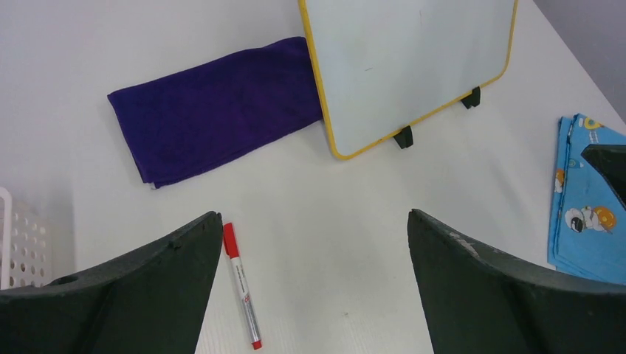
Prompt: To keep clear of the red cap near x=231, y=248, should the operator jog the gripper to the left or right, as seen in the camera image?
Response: right

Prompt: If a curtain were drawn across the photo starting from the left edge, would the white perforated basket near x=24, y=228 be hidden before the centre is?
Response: yes

